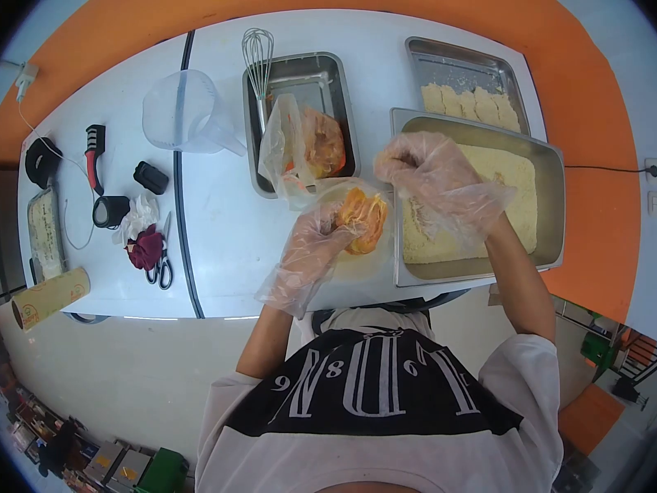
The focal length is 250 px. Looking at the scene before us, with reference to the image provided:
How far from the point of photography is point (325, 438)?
0.200 m

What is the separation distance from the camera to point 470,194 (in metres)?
0.222

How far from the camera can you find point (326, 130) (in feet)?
1.417

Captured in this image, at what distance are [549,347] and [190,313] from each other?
0.751 metres

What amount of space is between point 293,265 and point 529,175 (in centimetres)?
71.6

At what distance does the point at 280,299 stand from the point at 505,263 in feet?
0.925

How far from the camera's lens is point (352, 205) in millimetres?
303

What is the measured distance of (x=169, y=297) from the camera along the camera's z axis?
0.554 meters

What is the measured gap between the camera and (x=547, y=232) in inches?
20.28

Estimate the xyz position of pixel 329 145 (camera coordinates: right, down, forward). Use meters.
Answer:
(0.001, -0.190, 0.451)

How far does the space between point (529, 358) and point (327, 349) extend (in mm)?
310

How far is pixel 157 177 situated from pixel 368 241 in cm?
52.0

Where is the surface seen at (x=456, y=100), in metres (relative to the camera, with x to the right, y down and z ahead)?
(0.322, -0.374, 0.502)

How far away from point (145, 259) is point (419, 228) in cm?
65.2

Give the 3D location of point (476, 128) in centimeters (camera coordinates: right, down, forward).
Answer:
(31.1, -25.0, 42.2)

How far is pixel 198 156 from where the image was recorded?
0.509 meters

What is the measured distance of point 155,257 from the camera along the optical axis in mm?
511

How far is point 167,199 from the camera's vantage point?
1.681 ft
